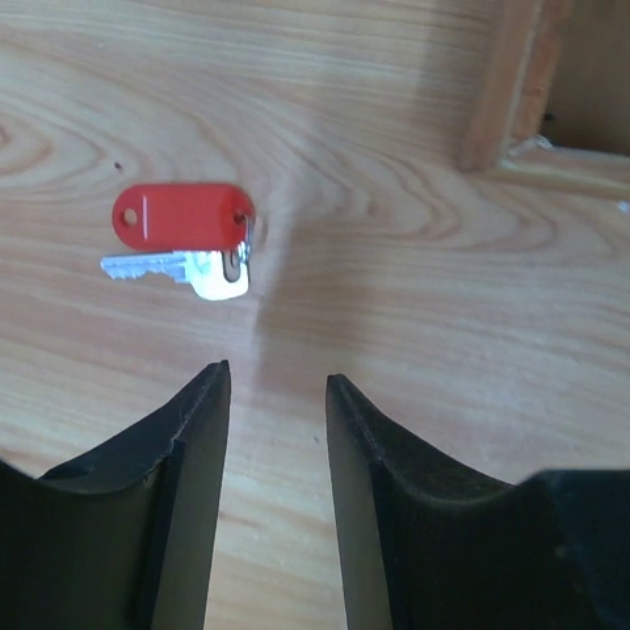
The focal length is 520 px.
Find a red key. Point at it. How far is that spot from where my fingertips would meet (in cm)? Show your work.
Where the fingertips would meet: pixel (274, 383), depth ≈ 14.9 cm
Red key: pixel (156, 217), depth ≈ 17.3 cm
Ahead = object depth − fingertip depth = 17.3 − 14.9 = 2.4 cm
Right of the fingertips ≈ -4.0 cm
Down from the fingertips ≈ -5.3 cm
Distance = √(ahead² + right² + down²) = √(2.4² + (-4.0)² + (-5.3)²) = 7.1 cm
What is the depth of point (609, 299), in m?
0.16
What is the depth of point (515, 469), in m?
0.18
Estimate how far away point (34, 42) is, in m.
0.17
